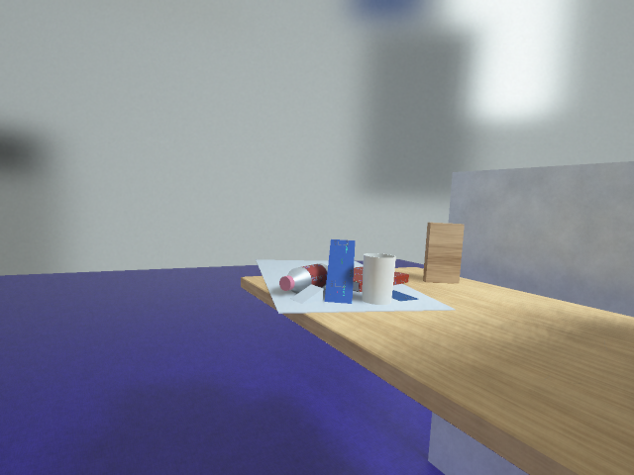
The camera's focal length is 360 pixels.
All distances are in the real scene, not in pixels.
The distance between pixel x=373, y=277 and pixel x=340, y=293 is 7.5 cm.
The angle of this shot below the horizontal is 5°.
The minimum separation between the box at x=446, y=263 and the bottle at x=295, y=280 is 29.8 cm.
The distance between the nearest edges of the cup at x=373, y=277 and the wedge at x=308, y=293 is 8.3 cm.
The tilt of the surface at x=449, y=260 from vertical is 0°.
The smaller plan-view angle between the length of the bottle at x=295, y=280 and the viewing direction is 33°.
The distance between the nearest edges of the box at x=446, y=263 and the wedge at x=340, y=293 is 26.9 cm.
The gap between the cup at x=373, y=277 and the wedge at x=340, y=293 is 1.9 cm.
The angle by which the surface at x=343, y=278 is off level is 48°.
